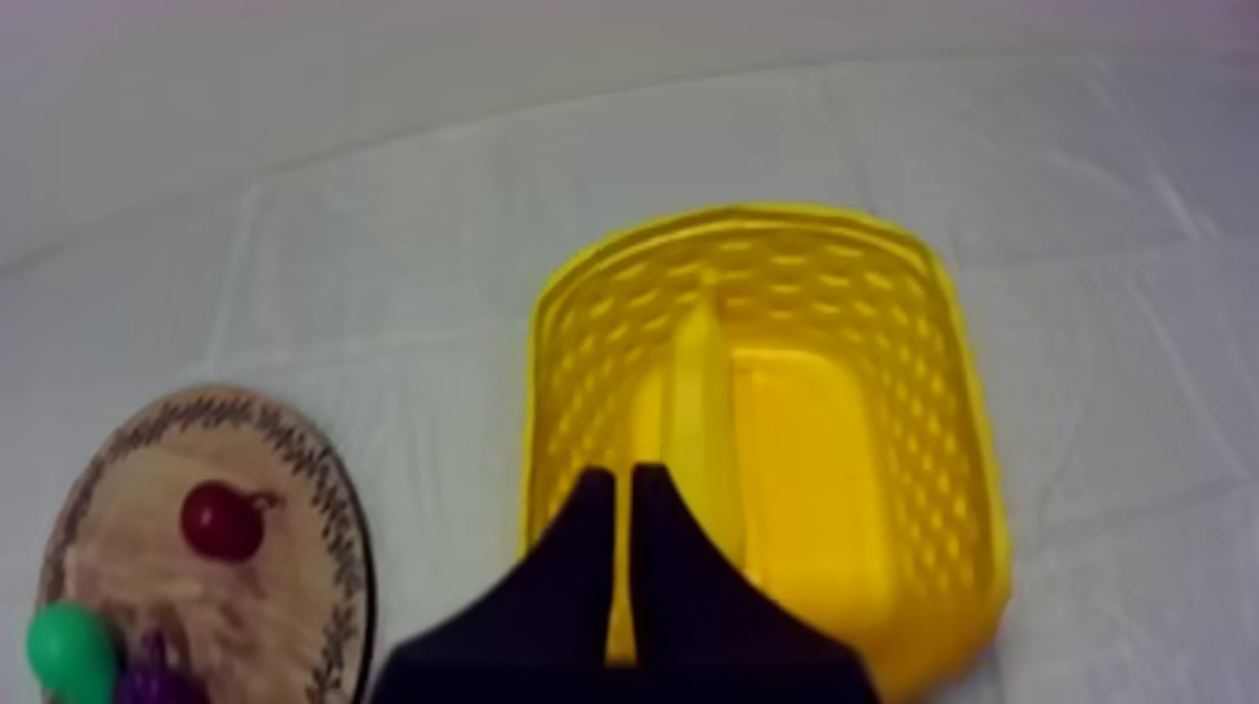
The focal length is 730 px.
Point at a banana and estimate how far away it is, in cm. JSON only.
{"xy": [699, 397], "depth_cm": 35.9}
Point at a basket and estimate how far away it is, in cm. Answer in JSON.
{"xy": [945, 412], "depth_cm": 30.0}
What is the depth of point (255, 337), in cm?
46.6
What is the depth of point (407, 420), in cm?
41.7
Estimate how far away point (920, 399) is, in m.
0.324
